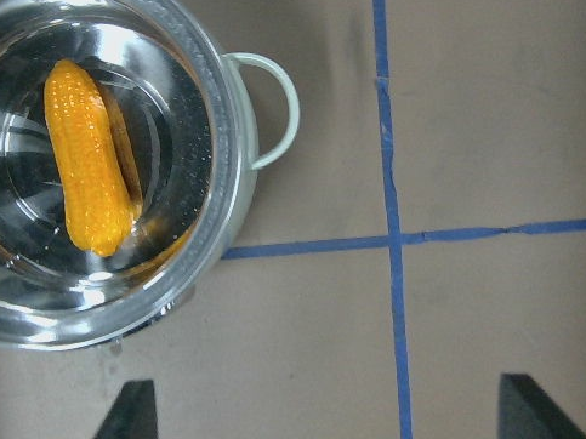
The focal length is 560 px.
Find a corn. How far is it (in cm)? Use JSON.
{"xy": [100, 210], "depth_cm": 37.7}
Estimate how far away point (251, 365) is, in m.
0.466
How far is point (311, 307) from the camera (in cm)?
46.3
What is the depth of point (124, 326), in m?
0.338
